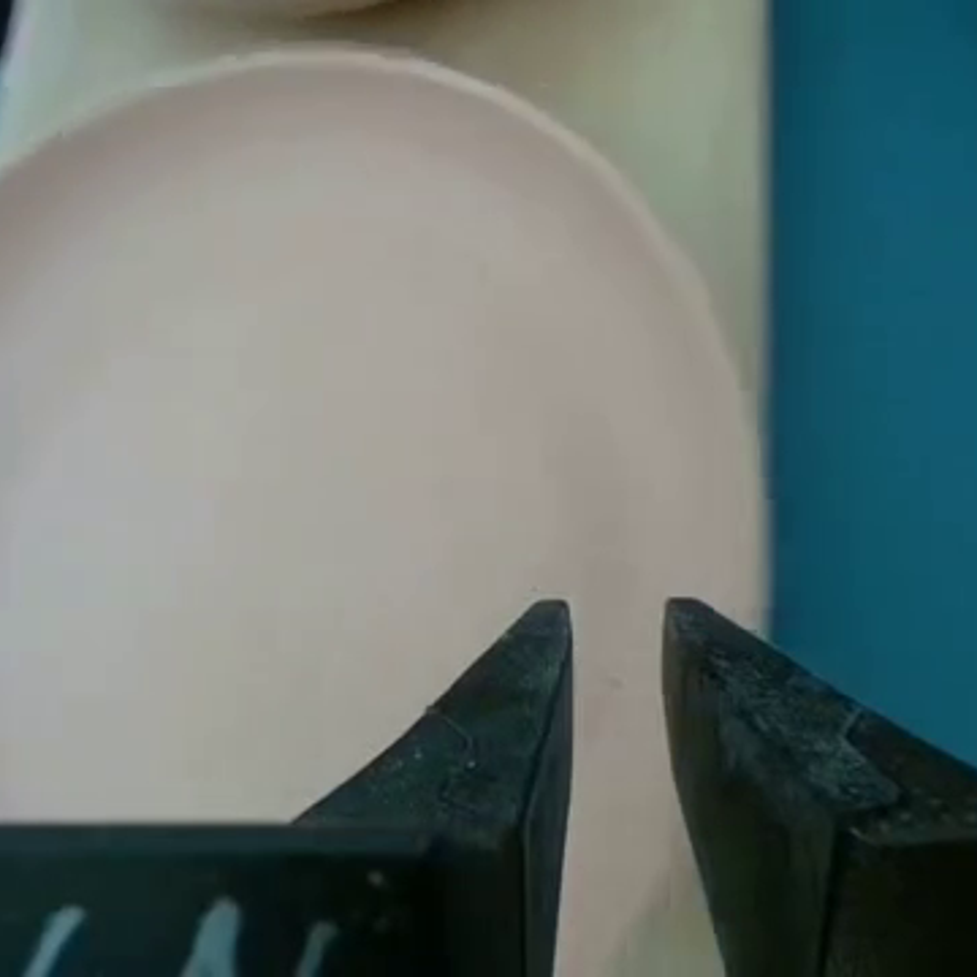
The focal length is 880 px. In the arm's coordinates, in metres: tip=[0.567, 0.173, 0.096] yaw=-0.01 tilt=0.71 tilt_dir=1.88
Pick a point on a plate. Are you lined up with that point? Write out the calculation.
Plate: pixel (272, 397)
Going straight down, the gripper lands at: (703, 708)
Offset right in the picture: about -0.080 m
Offset up in the picture: about 0.060 m
Picture right, in the arm's axes = (cos(yaw), sin(yaw)) = (cos(-0.01), sin(-0.01)) = (1.000, -0.010)
Picture up, in the arm's axes = (-sin(yaw), cos(yaw)) = (0.010, 1.000)
Move = offset right * picture right + offset up * picture up = -0.080 * (1.000, -0.010) + 0.060 * (0.010, 1.000) = (-0.079, 0.061) m
New position = tip + move = (0.567, 0.173) + (-0.079, 0.061) = (0.488, 0.234) m
Length of the move = sqrt((-0.079)^2 + 0.061^2) = 0.100 m
Lined up (within 0.02 m)? 0.100 >= 0.02, so no
